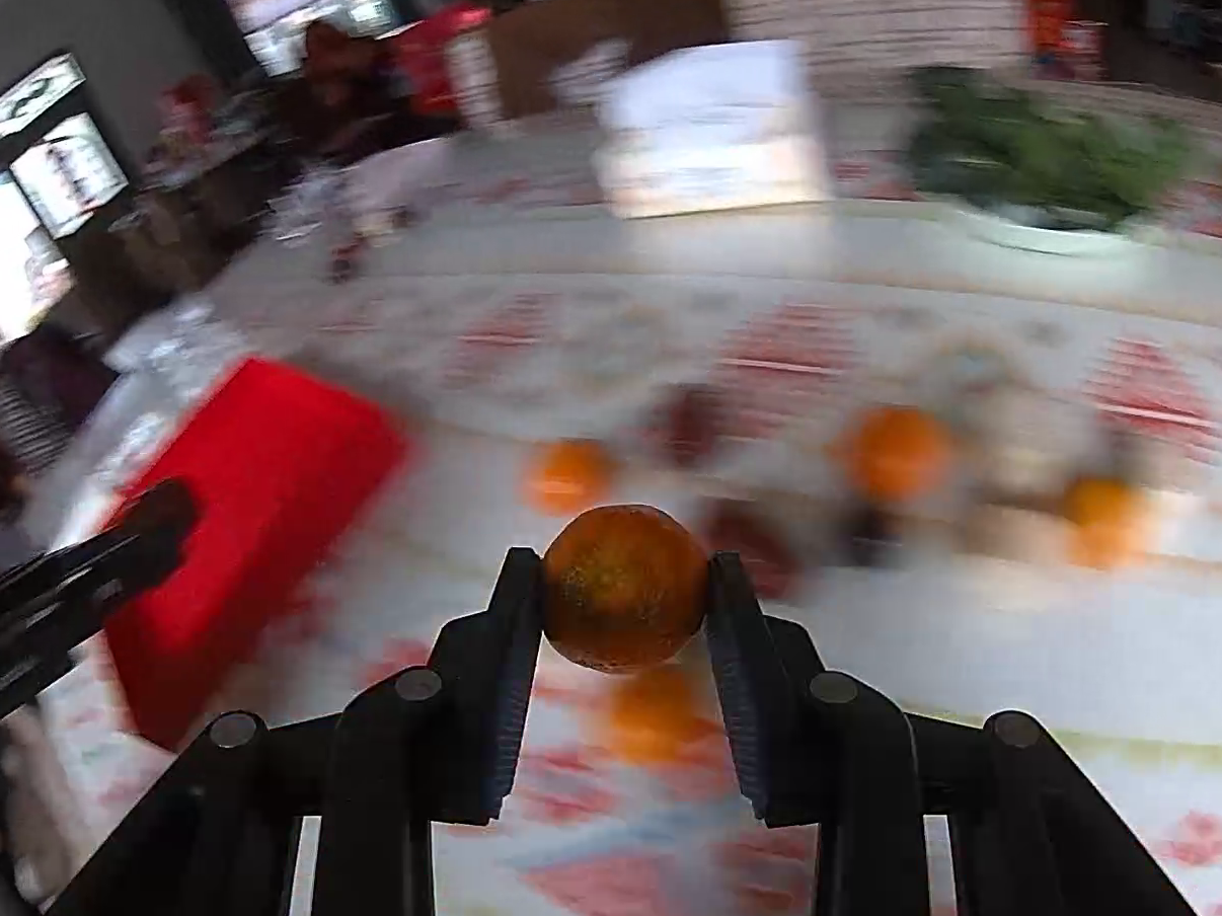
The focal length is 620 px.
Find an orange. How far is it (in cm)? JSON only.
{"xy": [623, 584], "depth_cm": 10.7}
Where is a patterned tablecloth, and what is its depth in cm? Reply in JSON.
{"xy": [1081, 680], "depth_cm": 14.4}
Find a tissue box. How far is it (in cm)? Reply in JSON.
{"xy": [713, 134], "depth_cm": 37.2}
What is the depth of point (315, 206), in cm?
79.1
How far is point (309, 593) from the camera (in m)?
0.28
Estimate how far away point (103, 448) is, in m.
0.54
